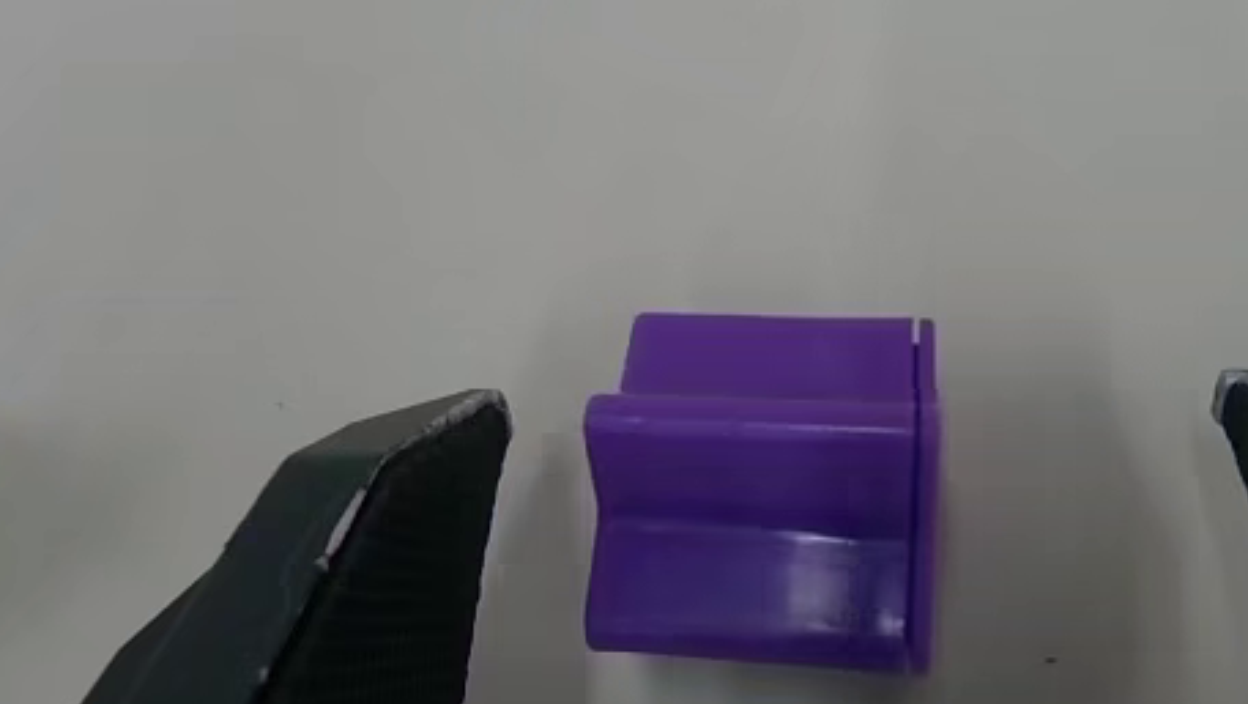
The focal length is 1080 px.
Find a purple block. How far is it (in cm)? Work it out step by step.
Pixel: (764, 447)
Edges: (759, 659), (765, 320)
Span in pixels = √((765 - 759)² + (659 - 320)²) = 339 px
Actual span ≈ 3.1 cm
Depth = focal length · actual span / span in pixels = 1080 · 3.1 / 339 = 9.9 cm
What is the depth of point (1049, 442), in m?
0.114
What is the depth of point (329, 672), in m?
0.065
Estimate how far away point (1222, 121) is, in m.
0.135
